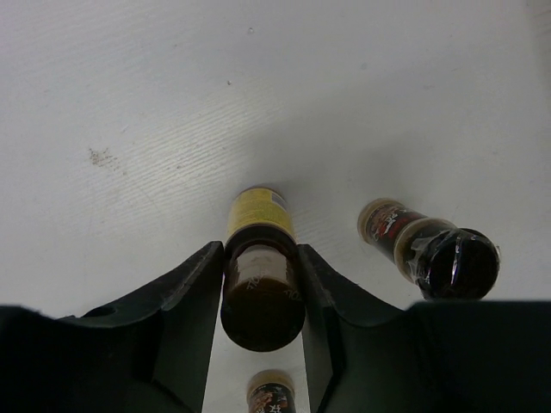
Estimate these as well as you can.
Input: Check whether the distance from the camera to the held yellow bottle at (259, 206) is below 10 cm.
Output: no
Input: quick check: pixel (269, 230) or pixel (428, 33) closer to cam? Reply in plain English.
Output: Pixel (269, 230), I think.
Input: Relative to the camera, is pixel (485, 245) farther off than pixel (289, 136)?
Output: no
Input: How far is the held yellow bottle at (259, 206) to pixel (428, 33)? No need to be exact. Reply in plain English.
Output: Best guess: 18 cm.
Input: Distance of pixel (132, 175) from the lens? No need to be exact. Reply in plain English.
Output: The depth is 24 cm.
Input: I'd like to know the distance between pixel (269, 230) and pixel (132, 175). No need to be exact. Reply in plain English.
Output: Roughly 14 cm in a straight line.
